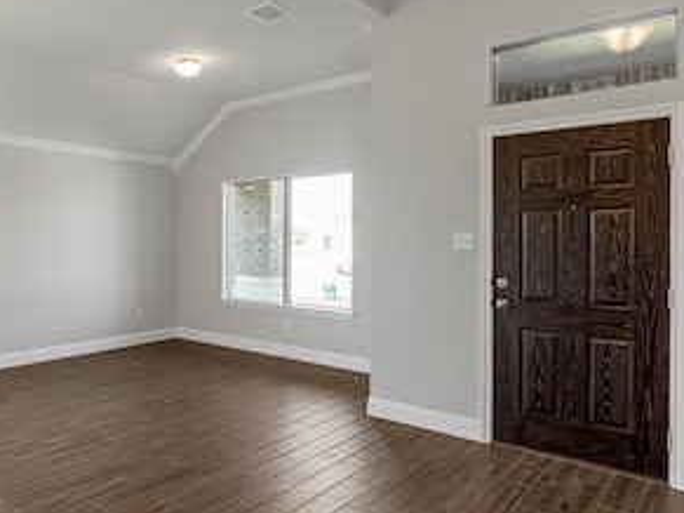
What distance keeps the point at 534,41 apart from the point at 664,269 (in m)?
1.57

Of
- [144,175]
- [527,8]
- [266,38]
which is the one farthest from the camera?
[144,175]

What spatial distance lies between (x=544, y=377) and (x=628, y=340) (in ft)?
1.71

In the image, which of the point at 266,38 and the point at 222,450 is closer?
the point at 222,450

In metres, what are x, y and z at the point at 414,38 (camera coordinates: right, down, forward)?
(0.46, -1.58, 4.34)

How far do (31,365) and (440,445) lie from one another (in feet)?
13.7

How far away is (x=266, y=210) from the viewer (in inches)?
273

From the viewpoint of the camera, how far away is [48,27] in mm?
3980

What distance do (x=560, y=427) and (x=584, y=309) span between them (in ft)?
2.44

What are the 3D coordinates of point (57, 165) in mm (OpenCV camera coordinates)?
(-3247, -1031, 5973)

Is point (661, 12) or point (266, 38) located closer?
point (661, 12)

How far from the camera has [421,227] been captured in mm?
4375

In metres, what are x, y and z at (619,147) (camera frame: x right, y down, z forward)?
(1.50, -0.65, 3.79)

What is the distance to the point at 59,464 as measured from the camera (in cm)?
325

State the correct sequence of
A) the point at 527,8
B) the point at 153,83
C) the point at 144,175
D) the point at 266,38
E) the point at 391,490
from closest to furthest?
the point at 391,490
the point at 527,8
the point at 266,38
the point at 153,83
the point at 144,175

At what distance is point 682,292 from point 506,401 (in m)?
1.18

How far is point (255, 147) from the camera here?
22.4 ft

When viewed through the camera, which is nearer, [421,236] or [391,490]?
[391,490]

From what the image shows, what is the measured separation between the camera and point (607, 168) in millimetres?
3823

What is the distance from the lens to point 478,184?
13.7 ft

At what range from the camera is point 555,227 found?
398 cm

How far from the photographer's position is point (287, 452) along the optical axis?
3779 millimetres

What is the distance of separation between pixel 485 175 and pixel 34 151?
14.9ft
